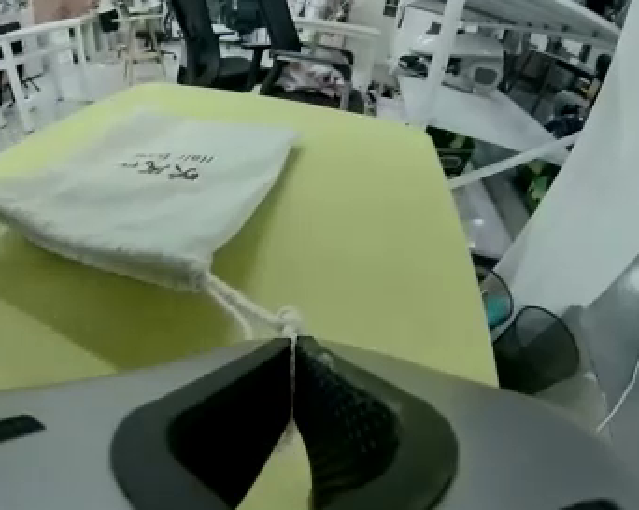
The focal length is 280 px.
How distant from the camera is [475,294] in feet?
0.75

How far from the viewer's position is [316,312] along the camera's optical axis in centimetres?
20.0

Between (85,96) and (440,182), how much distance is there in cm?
341.9

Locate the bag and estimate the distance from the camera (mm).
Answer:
(144,187), 236 mm

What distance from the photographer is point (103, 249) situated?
17.4 cm

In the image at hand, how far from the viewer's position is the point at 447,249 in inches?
10.33

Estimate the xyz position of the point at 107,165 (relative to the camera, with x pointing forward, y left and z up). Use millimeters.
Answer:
(255, 238, 93)

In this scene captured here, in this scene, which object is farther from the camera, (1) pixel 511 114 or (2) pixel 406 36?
(2) pixel 406 36

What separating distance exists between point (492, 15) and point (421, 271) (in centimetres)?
160.9

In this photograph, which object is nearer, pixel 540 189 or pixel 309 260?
pixel 309 260

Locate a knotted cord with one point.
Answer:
(247, 303)

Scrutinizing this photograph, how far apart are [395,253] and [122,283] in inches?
8.81

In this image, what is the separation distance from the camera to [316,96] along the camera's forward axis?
123.1 cm

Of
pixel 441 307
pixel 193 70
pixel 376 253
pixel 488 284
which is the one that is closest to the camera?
pixel 441 307

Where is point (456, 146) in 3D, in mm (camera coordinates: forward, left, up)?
(1322, -721, 535)

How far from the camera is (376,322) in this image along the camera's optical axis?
201 mm

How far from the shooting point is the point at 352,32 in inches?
67.30

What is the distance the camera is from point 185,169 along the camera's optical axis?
10.40 inches

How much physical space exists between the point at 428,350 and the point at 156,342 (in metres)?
0.18
